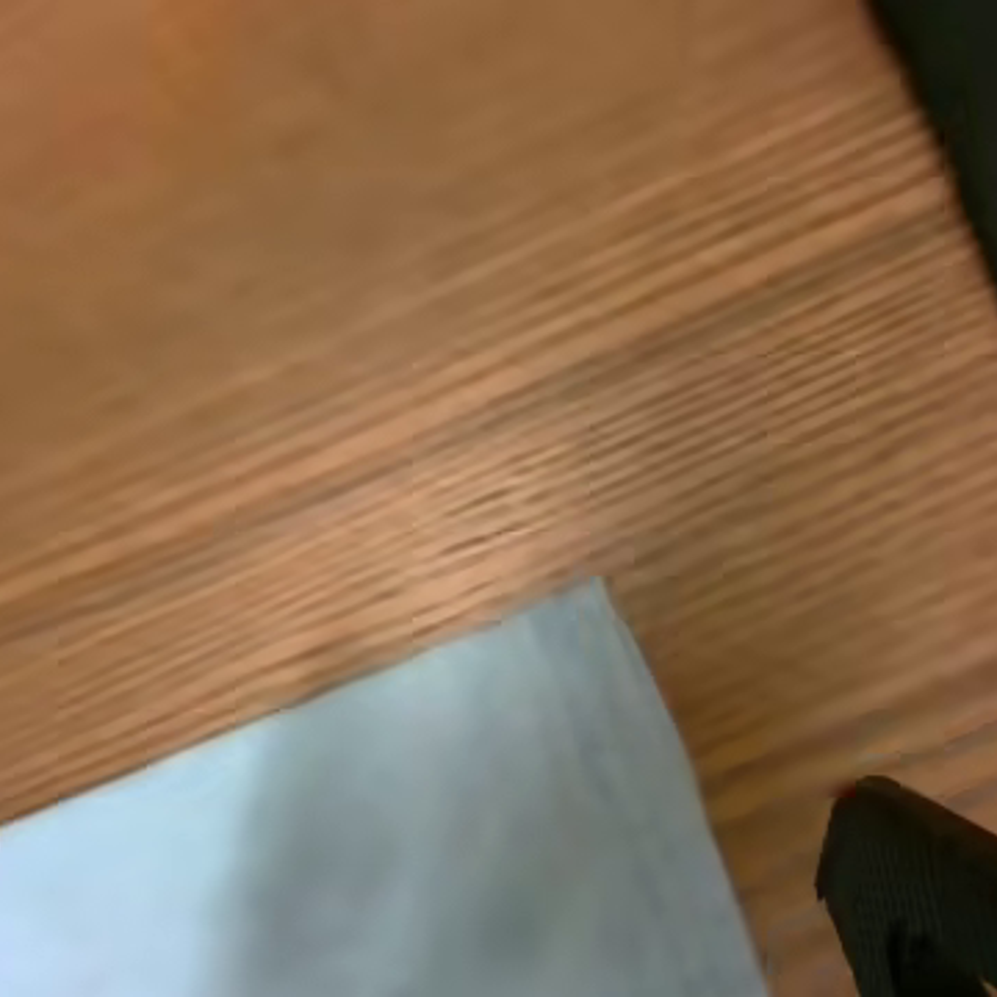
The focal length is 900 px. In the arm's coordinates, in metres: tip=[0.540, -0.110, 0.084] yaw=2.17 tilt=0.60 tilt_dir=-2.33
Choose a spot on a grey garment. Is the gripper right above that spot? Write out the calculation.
Grey garment: at (433, 834)
Where the gripper would land: (466, 735)
Error right in the image ~ -0.006 m
Error up in the image ~ -0.019 m
Image right, in the arm's axes = (cos(yaw), sin(yaw)) = (cos(2.17), sin(2.17)) = (-0.564, 0.826)
Image up, in the arm's axes = (-sin(yaw), cos(yaw)) = (-0.826, -0.564)
Move = error right * image right + error up * image up = -0.006 * (-0.564, 0.826) + (-0.019) * (-0.826, -0.564) = (0.019, 0.006) m
Target = tip + move = (0.540, -0.110) + (0.019, 0.006) = (0.559, -0.104) m
Length of the move = sqrt(0.019**2 + 0.006**2) = 0.01992 m
Lined up (within 0.02 m)? 0.01992 < 0.02, so yes
